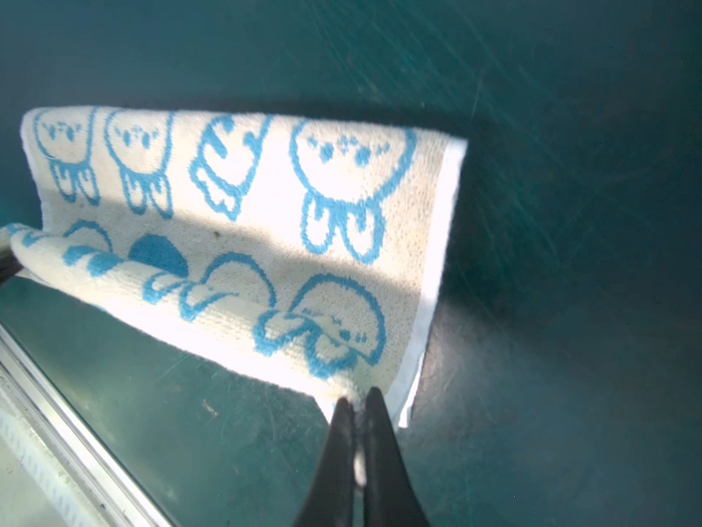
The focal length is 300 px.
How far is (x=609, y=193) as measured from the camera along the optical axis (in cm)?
10.4

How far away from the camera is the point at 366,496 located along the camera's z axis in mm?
69

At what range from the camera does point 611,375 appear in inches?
4.60

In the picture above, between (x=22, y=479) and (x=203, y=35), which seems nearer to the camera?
(x=203, y=35)

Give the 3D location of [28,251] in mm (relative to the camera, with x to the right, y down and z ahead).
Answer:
(-178, -6, 159)

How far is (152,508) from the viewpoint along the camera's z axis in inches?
9.76

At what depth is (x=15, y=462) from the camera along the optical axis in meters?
0.322

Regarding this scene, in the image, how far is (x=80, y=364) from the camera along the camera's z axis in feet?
0.820

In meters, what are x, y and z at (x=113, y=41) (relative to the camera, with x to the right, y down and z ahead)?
(-0.143, -0.125, 0.166)

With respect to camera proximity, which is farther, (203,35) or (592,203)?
(203,35)

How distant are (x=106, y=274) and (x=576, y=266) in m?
0.211

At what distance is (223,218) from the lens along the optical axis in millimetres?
149

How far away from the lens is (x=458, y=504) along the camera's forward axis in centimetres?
15.2

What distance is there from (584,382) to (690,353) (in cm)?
3.3

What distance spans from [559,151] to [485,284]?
0.053 meters

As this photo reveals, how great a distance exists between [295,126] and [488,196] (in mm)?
85

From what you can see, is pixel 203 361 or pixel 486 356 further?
pixel 203 361
